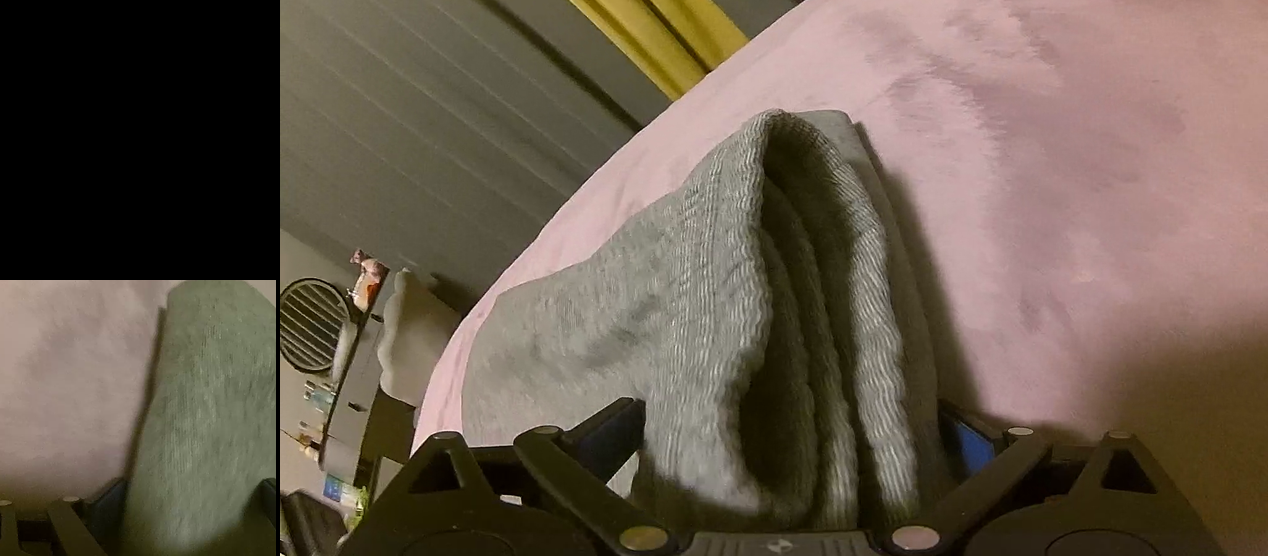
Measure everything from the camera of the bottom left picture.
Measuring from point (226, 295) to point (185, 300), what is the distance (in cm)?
2.5

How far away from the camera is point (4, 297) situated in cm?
16.3

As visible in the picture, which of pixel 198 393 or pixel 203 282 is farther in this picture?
pixel 203 282

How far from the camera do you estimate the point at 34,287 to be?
0.17 metres

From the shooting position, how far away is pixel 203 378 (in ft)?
0.45

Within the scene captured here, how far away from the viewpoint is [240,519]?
0.397 ft

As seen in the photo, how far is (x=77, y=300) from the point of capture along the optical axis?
18.3 cm

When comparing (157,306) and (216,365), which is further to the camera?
(157,306)

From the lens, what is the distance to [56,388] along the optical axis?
151 millimetres

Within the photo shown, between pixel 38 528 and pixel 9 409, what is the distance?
0.07m

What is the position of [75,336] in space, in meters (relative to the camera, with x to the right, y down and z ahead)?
(-0.037, -0.046, 0.170)

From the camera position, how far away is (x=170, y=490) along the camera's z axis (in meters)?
0.11

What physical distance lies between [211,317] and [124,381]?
58 millimetres

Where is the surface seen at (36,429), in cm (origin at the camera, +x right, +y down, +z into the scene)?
(-4.7, 0.6, 13.8)

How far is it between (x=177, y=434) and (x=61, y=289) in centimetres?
12.5

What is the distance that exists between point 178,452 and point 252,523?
0.05 metres

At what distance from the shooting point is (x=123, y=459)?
0.488ft

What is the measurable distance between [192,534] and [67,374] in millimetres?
99

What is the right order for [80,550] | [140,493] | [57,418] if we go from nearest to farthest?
[80,550] → [140,493] → [57,418]

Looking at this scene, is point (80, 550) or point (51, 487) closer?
point (80, 550)

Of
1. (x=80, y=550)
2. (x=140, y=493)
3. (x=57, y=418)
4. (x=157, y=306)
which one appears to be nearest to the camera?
(x=80, y=550)

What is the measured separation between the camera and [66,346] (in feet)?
0.54

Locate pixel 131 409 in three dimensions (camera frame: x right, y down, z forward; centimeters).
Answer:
(-0.4, -0.5, 16.4)
